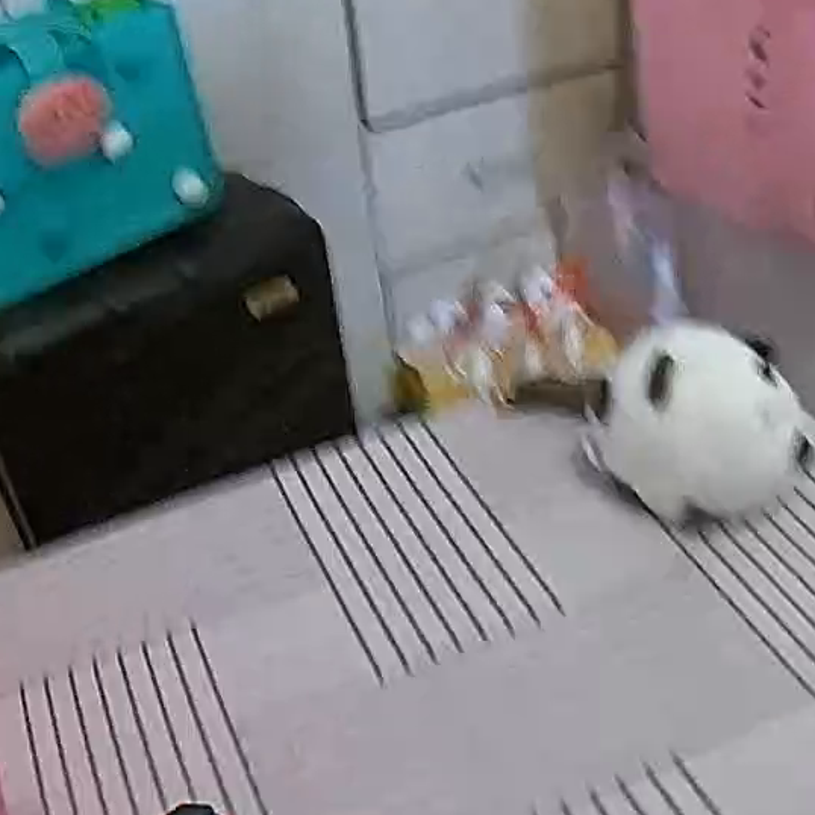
**Suppose the teal bag seen at (34, 146) gets the label 'larger item' and the black-and-white plush gets 'smaller item'. Is that labeling mistaken?**
no

**For the sentence 'the black-and-white plush is ___ than the teal bag seen at (34, 146)', which word would give a wrong statement, bigger or smaller?**
bigger

**Between saying the teal bag seen at (34, 146) is on the photo's right and saying it is on the photo's left, which is the mistake, the first or the second?**
the first

**To push the teal bag seen at (34, 146) off the farther of the photo's left and right edges, which side of it do I poke, right or left?**
left

